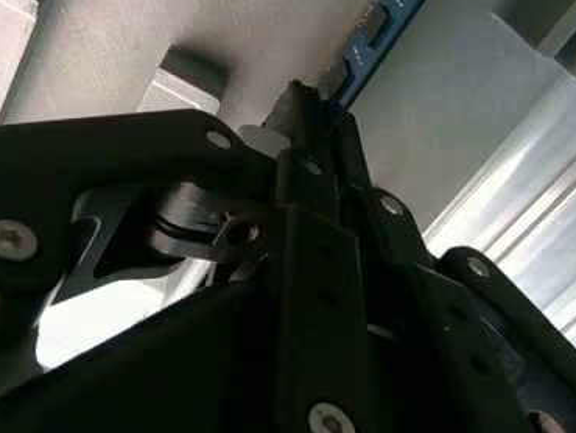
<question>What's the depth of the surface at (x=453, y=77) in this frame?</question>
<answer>approximately 15.9 centimetres</answer>
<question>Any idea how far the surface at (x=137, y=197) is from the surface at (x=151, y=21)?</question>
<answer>approximately 6.2 centimetres</answer>
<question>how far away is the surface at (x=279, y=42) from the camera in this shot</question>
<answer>approximately 15.3 centimetres</answer>
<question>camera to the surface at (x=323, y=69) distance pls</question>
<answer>approximately 15.6 centimetres</answer>
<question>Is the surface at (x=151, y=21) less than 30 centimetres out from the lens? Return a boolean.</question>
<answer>true</answer>
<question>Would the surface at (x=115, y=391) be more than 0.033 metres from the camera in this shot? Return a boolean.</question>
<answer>true</answer>
